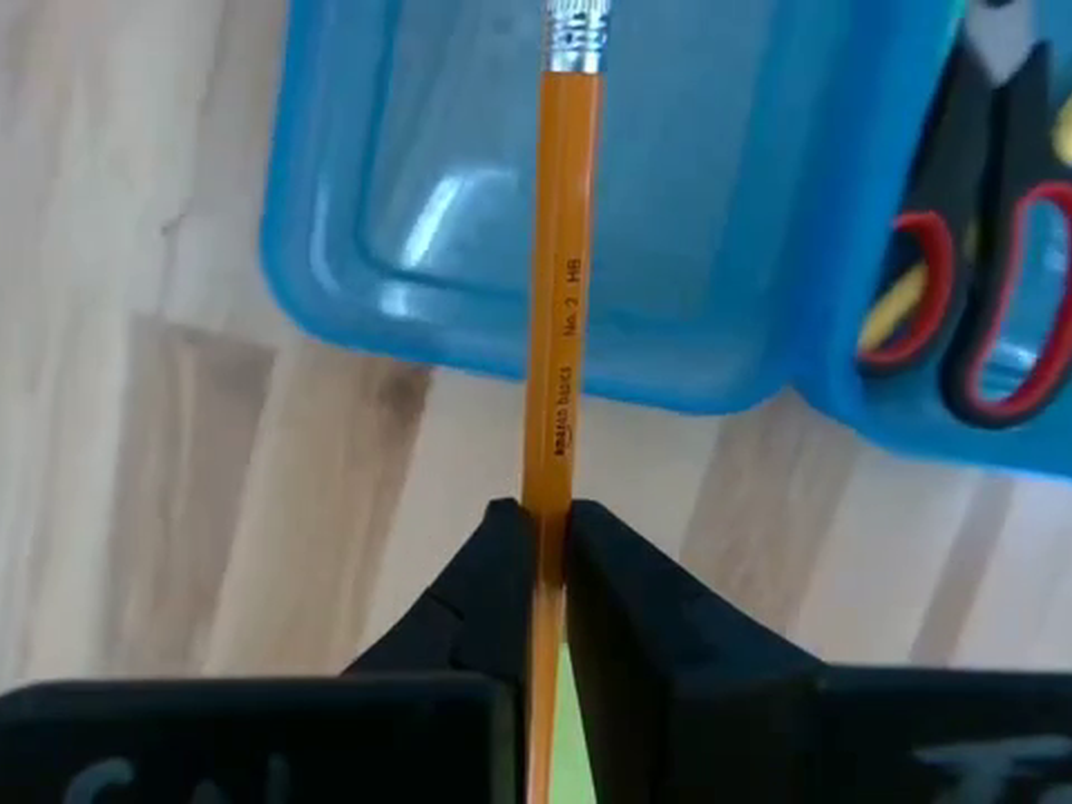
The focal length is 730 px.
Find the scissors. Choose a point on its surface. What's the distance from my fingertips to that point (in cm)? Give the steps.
Where the fingertips would meet: at (538, 535), depth ~ 11.0 cm
Scissors: at (988, 170), depth ~ 19.1 cm
Ahead = object depth - fingertip depth = 19.1 - 11.0 = 8.1 cm
Right of the fingertips ~ 12.8 cm
Down from the fingertips ~ -8.3 cm
Total distance = sqrt(ahead**2 + right**2 + down**2) = sqrt(8.1**2 + 12.8**2 + (-8.3)**2) = 17.3 cm
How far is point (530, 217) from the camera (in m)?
0.203
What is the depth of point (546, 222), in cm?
8.5
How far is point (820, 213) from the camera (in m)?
0.192
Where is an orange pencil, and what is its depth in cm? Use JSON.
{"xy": [546, 450], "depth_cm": 9.4}
